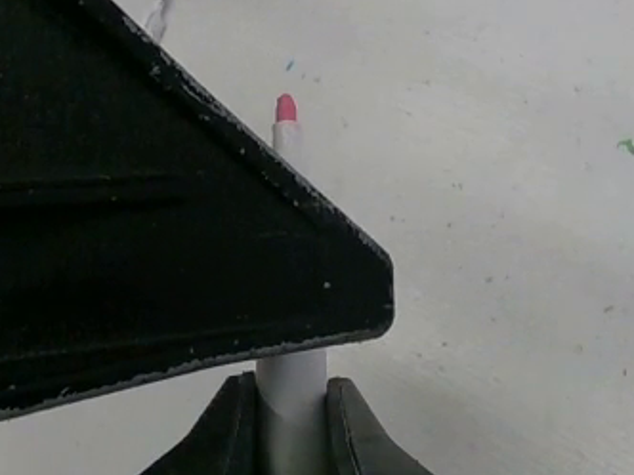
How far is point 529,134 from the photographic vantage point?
0.315 metres

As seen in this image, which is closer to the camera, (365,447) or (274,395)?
(365,447)

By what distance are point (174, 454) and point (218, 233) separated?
0.102 ft

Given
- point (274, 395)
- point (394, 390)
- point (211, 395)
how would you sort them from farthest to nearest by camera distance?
point (211, 395) → point (394, 390) → point (274, 395)

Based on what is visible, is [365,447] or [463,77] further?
[463,77]

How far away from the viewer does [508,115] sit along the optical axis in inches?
12.67

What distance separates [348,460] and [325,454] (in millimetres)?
26

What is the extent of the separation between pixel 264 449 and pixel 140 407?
20.2cm

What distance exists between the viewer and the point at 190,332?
0.097m

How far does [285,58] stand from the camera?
37.3 cm

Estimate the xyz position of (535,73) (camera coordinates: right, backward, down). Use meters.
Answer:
(0.093, -0.327, -0.070)

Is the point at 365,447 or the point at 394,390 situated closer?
the point at 365,447

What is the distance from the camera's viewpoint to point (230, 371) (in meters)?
0.306

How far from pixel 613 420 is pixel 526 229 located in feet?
0.262

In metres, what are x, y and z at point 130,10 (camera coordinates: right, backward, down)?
(-0.104, -0.422, -0.126)

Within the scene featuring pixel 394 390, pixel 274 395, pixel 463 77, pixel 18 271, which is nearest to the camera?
pixel 18 271

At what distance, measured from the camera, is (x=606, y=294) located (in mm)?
276

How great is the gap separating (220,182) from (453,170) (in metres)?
0.231

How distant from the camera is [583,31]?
1.083ft

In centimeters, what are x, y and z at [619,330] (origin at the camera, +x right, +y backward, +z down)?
(10.8, -26.9, 3.4)

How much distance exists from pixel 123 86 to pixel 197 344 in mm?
34

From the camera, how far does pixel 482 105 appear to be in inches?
12.90

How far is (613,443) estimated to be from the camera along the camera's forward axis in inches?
9.93
